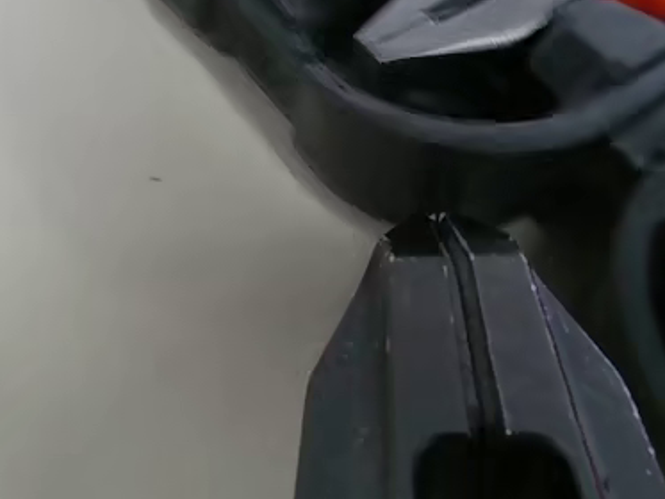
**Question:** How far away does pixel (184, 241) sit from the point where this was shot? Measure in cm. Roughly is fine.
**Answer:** 11

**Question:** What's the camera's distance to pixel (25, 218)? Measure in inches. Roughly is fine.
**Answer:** 4

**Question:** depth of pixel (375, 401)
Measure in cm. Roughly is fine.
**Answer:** 6

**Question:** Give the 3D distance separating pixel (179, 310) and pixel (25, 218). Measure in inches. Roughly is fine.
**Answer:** 1

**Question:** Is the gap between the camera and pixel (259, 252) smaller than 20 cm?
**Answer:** Yep.

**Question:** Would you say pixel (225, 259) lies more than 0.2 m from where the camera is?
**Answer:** Nope.

